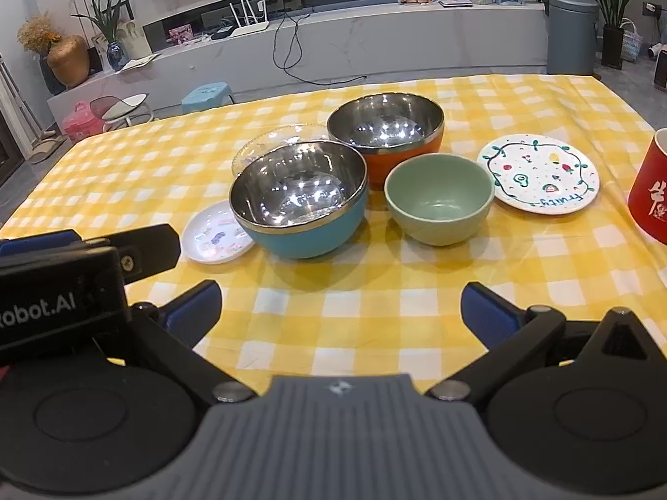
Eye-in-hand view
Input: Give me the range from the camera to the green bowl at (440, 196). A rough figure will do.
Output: Somewhere near 362 mm.
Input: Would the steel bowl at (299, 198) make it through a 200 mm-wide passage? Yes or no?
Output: Yes.
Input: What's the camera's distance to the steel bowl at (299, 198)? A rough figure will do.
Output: Around 352 mm.
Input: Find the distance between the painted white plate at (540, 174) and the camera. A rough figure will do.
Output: Estimated at 380 mm.
